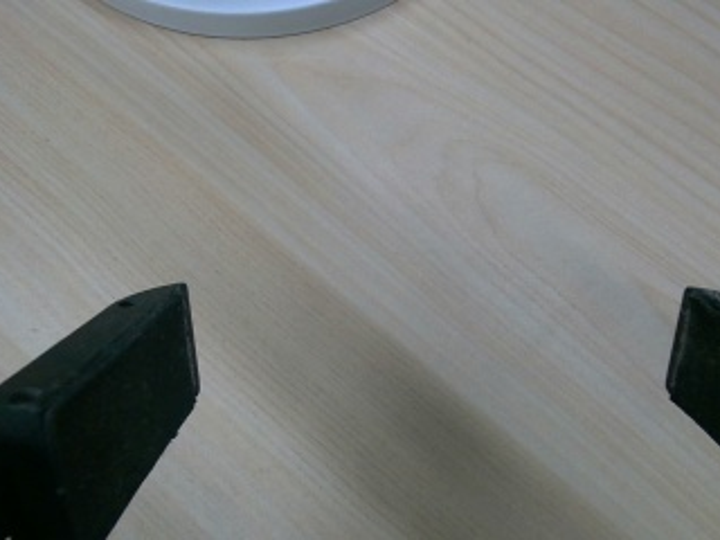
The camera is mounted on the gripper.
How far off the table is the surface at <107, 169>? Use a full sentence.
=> The surface at <107, 169> is 0 millimetres above the table.
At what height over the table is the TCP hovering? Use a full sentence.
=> The tool tip's height over the table is 49 millimetres.
